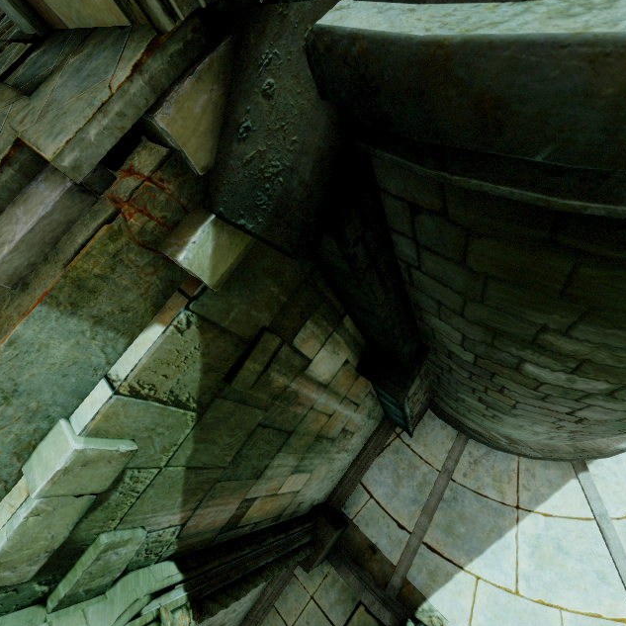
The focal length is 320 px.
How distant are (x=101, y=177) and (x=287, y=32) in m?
1.26

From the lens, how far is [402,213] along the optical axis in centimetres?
196

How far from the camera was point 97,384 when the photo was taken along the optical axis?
2.10 meters

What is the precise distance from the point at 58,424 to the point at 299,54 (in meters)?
2.49

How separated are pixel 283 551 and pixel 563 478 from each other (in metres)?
5.67

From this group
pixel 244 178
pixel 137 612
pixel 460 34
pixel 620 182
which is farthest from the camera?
pixel 137 612

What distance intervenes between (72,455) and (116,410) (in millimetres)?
318

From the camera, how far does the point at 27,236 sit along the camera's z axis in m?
1.70

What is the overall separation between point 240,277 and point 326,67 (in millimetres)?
1468

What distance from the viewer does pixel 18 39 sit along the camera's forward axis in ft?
8.49

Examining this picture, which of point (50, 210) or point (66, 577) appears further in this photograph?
point (66, 577)

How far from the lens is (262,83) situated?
155 centimetres

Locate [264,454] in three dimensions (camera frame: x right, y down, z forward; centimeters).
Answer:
(-62, 180, 403)

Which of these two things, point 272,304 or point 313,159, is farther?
point 272,304

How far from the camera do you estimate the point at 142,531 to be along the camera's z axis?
9.36ft

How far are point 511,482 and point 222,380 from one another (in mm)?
6975

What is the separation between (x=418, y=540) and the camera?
6.81 meters

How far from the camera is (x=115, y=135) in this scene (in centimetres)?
150

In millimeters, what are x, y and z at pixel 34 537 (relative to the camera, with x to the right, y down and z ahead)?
(-1755, 1412, 1999)

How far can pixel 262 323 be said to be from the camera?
2.78 metres

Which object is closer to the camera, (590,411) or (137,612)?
(137,612)

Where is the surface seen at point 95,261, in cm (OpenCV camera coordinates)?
(-120, -28, 174)

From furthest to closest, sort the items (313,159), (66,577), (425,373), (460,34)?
(425,373) → (66,577) → (313,159) → (460,34)
